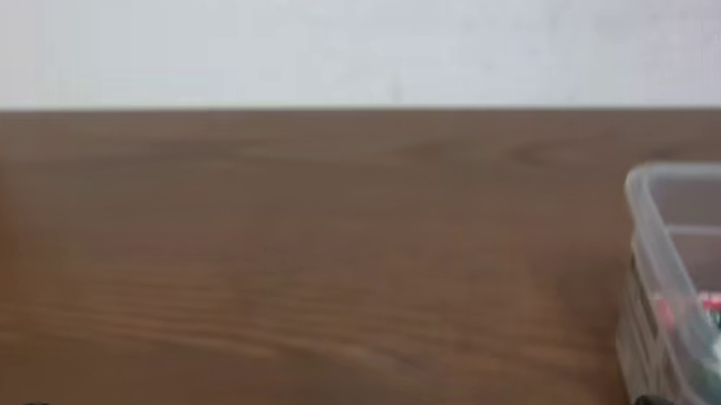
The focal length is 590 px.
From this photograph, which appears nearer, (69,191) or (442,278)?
(442,278)

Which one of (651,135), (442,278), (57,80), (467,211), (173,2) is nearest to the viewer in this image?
(442,278)

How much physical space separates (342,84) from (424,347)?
1.154ft

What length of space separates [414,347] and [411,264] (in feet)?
0.25

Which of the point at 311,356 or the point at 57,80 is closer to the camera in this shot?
the point at 311,356

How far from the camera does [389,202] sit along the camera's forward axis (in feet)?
1.51

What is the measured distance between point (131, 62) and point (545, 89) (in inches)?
16.89

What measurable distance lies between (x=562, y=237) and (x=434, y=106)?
242 mm

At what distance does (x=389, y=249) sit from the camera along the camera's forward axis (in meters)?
0.41

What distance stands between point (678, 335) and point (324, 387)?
0.561 feet

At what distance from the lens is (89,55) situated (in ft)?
2.05

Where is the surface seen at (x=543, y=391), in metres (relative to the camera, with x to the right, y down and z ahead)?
(0.092, 0.095, 0.298)

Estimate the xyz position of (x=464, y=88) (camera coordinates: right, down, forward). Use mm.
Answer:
(102, -114, 597)

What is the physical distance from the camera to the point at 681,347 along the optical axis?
0.20 m

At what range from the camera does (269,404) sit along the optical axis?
11.70 inches

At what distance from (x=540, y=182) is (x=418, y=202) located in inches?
3.96

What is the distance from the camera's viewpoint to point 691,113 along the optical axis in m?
0.57

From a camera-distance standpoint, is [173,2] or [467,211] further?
[173,2]

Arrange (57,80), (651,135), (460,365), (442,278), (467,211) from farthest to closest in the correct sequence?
(57,80)
(651,135)
(467,211)
(442,278)
(460,365)

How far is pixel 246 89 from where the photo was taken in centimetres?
62.6

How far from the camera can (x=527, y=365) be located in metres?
0.31

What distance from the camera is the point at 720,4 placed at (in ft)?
1.74

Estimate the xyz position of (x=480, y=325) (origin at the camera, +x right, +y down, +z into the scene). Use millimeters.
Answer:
(68, 71, 340)
